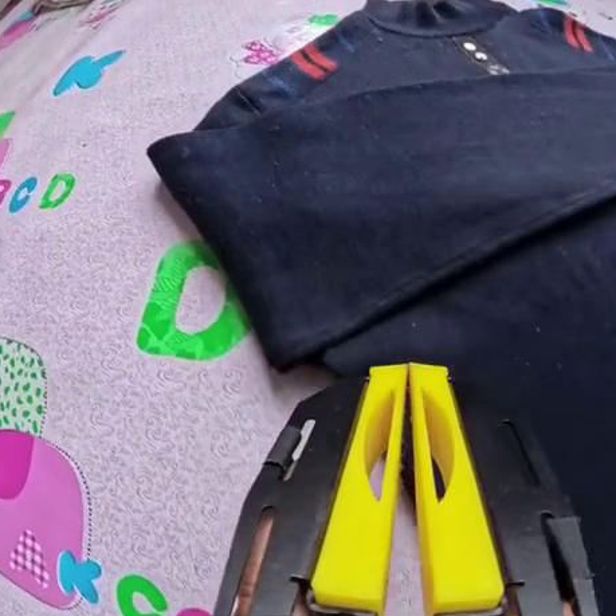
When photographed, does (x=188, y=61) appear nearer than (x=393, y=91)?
No

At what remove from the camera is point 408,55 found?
0.324m

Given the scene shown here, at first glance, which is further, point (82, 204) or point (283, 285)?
point (82, 204)

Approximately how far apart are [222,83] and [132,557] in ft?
1.345

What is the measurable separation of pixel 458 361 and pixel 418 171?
0.475 ft

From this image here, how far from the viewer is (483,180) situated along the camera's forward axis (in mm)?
255

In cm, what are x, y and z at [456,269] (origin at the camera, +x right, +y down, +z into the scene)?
(9.6, -2.8, 23.4)

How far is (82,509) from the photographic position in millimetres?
228

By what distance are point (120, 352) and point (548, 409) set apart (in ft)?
0.970

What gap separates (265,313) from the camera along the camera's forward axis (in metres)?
0.240

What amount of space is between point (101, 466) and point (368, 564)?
245 millimetres

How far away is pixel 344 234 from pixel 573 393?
186 millimetres

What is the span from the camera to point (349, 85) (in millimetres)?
313

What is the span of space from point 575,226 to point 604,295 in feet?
0.192

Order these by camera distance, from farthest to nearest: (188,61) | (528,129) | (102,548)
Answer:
1. (188,61)
2. (528,129)
3. (102,548)

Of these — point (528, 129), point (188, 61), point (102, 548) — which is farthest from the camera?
point (188, 61)

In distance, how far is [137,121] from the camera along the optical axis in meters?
0.353

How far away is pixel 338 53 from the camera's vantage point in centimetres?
33.3

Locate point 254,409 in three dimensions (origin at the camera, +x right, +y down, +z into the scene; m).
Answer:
(-0.035, 0.062, 0.231)

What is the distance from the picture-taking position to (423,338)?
0.734 feet

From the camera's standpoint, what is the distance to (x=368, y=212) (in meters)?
0.258

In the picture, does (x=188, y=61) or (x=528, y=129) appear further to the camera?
(x=188, y=61)

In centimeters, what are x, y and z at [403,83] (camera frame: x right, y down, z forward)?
(7.4, -20.5, 30.7)
